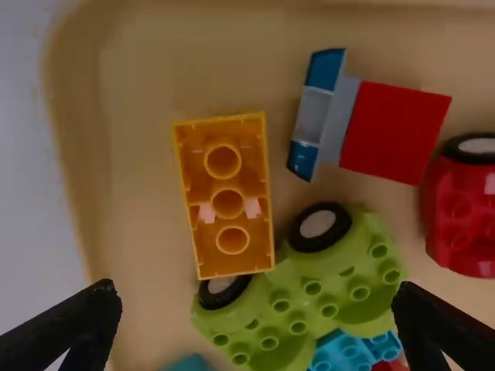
end-effector offset to the orange brick: 0.4 inches to the left, 0.9 inches up, 1.4 inches forward.
alignment offset from the tool axis to the green wheeled block: 0.9 inches to the right, 1.5 inches down.
